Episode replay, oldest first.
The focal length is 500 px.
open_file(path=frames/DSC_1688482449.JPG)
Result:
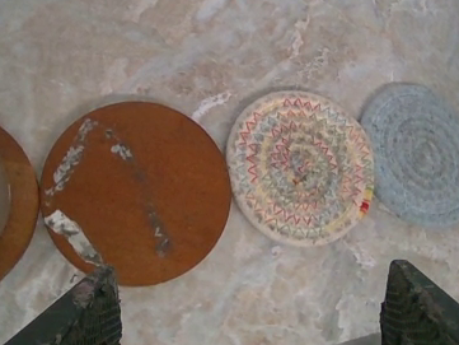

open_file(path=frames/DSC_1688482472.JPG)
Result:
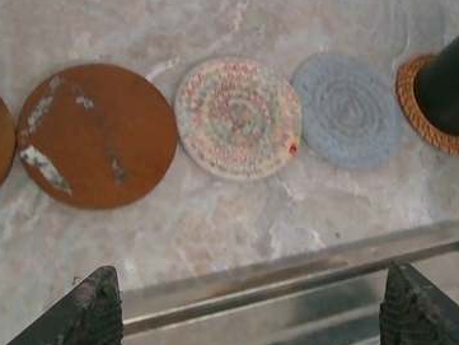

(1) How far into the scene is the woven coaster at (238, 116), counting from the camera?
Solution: 396 mm
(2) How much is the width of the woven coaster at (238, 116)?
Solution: 101 mm
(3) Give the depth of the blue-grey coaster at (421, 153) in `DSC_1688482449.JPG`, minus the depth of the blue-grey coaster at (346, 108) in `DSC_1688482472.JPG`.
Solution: -65 mm
